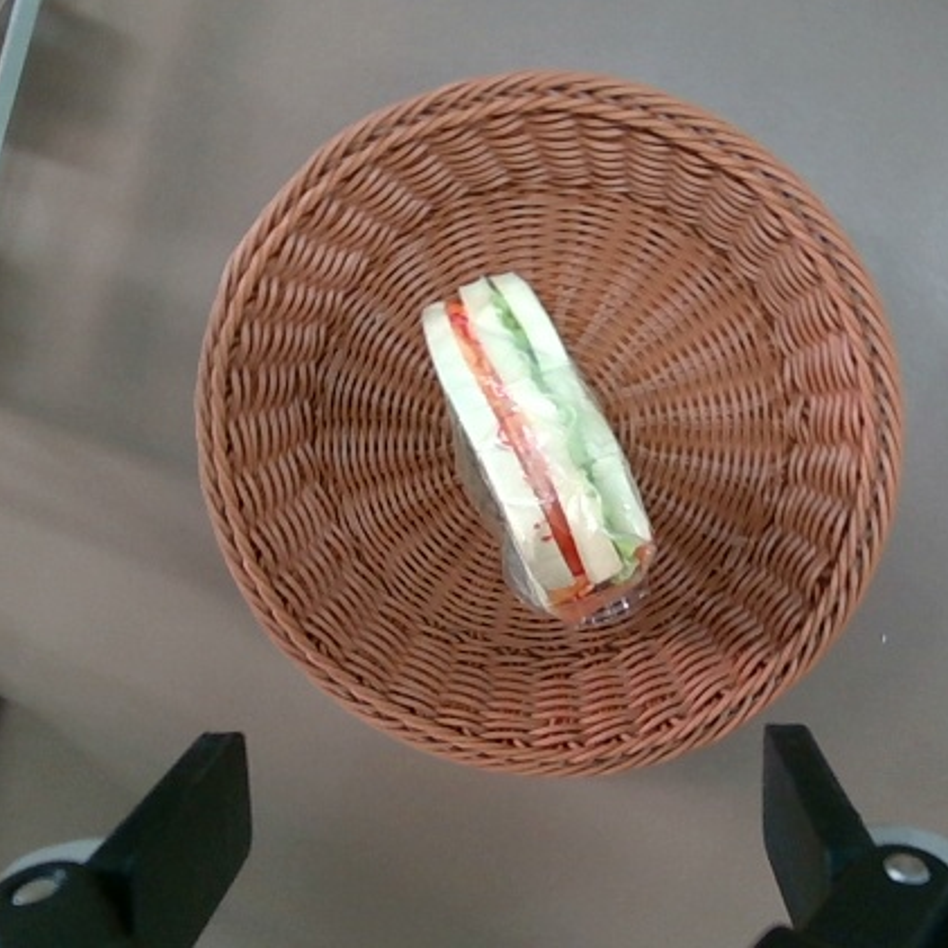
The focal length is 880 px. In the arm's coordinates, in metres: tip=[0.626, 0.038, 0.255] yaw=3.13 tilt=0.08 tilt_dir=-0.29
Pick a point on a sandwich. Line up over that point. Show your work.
Sandwich: at (561, 487)
Where the gripper would land: (558, 514)
Error right in the picture ~ 0.001 m
Error up in the picture ~ 0.008 m
Picture right, in the arm's axes = (cos(yaw), sin(yaw)) = (cos(3.13), sin(3.13)) = (-1.000, 0.012)
Picture up, in the arm's axes = (-sin(yaw), cos(yaw)) = (-0.012, -1.000)
Move = error right * picture right + error up * picture up = 0.001 * (-1.000, 0.012) + 0.008 * (-0.012, -1.000) = (-0.001, -0.008) m
New position = tip + move = (0.626, 0.038) + (-0.001, -0.008) = (0.625, 0.030) m
Distance to move = sqrt((-0.001)**2 + (-0.008)**2) = 0.008 m
Lined up before moving (within 0.02 m)? 0.008 < 0.02, so yes
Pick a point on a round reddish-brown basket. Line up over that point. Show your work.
Round reddish-brown basket: at (710, 300)
Where the gripper would land: (558, 514)
Error right in the picture ~ 0.060 m
Error up in the picture ~ 0.072 m
Picture right, in the arm's axes = (cos(yaw), sin(yaw)) = (cos(3.13), sin(3.13)) = (-1.000, 0.012)
Picture up, in the arm's axes = (-sin(yaw), cos(yaw)) = (-0.012, -1.000)
Move = error right * picture right + error up * picture up = 0.060 * (-1.000, 0.012) + 0.072 * (-0.012, -1.000) = (-0.061, -0.071) m
New position = tip + move = (0.626, 0.038) + (-0.061, -0.071) = (0.565, -0.033) m
Distance to move = sqrt((-0.061)**2 + (-0.071)**2) = 0.094 m
Lined up before moving (within 0.02 m)? 0.094 >= 0.02, so no
